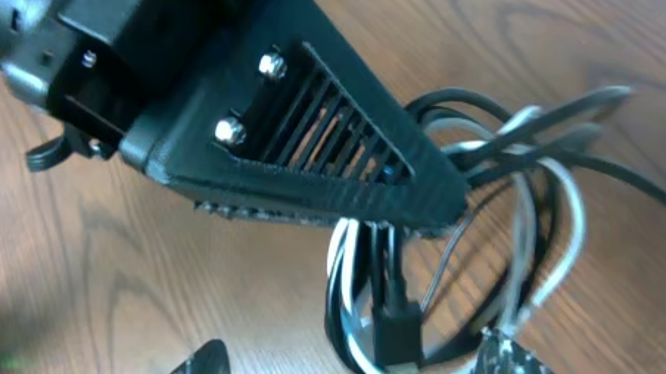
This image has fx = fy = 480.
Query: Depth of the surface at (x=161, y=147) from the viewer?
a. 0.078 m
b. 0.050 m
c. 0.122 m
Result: c
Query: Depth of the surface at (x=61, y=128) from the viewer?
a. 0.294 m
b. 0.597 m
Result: b
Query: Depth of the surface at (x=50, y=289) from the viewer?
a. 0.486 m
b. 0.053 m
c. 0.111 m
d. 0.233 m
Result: a
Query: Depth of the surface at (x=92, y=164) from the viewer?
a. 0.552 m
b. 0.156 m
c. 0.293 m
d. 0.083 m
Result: a
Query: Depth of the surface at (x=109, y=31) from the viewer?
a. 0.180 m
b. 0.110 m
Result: b
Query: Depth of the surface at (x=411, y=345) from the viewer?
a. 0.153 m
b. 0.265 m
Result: a
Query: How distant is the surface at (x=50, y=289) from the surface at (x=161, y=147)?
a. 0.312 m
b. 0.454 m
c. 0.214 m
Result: b
